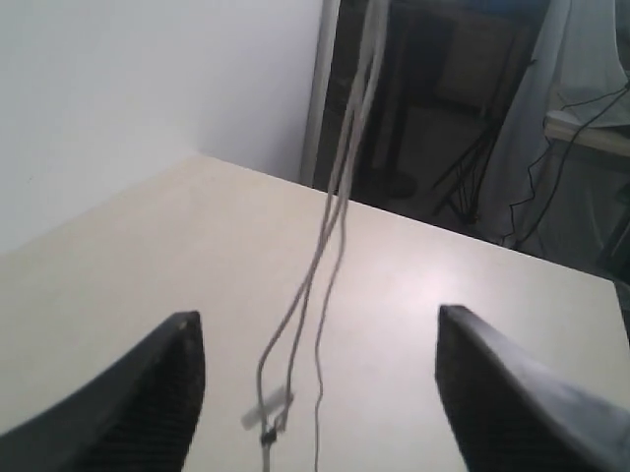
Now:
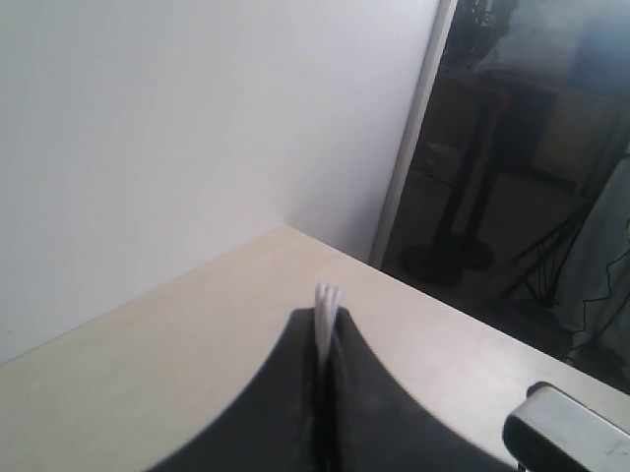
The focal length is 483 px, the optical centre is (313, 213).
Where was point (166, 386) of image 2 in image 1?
[71, 344]
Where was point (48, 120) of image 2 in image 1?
out of view
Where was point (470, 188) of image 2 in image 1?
[386, 118]
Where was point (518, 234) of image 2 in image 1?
[435, 160]
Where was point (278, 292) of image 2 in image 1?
[201, 223]
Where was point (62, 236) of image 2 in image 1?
out of view
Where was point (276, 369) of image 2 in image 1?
on the gripper
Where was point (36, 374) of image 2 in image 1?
out of view
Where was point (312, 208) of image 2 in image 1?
[228, 135]
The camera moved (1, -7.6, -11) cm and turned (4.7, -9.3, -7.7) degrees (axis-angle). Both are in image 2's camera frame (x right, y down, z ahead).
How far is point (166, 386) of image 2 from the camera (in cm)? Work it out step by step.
Match in image 1: (71, 344)
Lens distortion: small
With the camera's turn undone = (71, 344) rotated by (-4.7, 9.3, 7.7) degrees = (141, 350)
Shift in y = 350 − 386 = -36 px
Pixels from centre = 350 − 213 = 137 px
Depth = (focal length × move down − pixels from centre × move ahead) ÷ shift = (483 × (-7.6) − 137 × (-11)) ÷ (-36) = (-3670.8 − (-1507)) ÷ (-36) = -2163.8 ÷ (-36) = 60.1 cm
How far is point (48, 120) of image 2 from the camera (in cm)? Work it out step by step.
Match in image 1: out of view, so can't triangulate
Depth ≈ 51.4 cm
